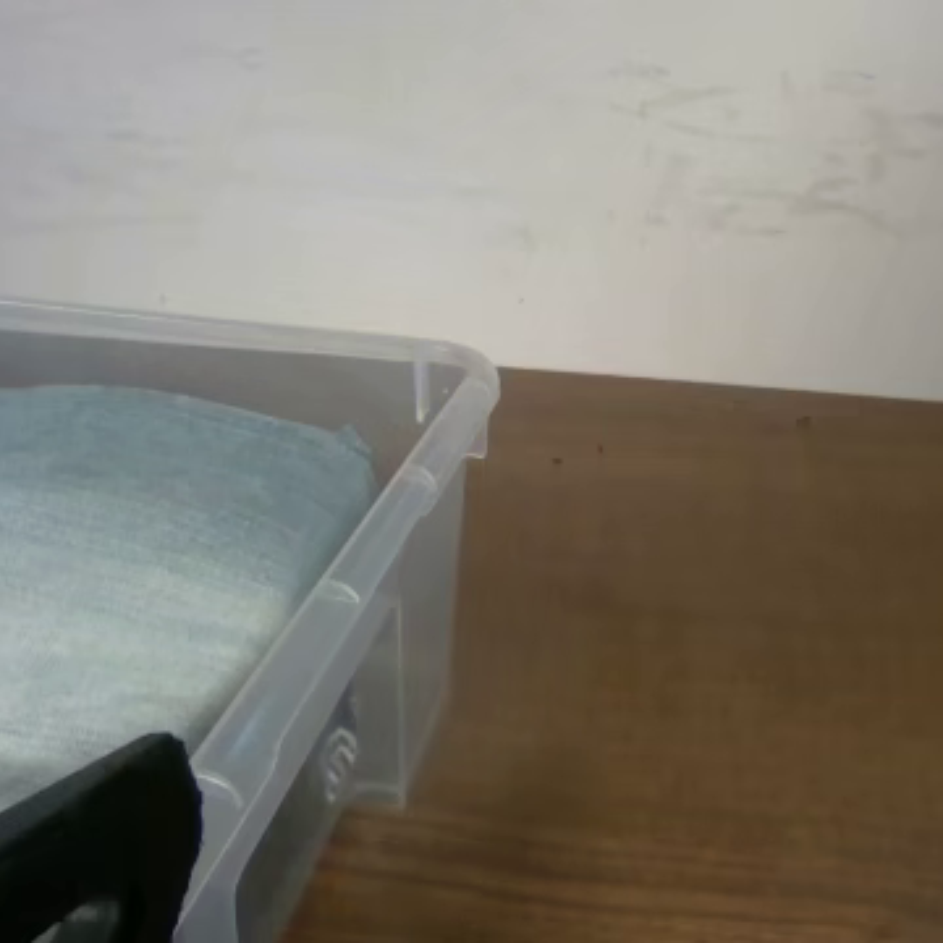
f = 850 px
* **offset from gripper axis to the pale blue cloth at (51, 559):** left: 14.2 cm, down: 4.0 cm
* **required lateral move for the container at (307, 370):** left
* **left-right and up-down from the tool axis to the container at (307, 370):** left: 10.8 cm, down: 2.4 cm
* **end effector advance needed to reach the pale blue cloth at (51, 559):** 11.5 cm
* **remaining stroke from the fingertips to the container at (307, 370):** 22.3 cm
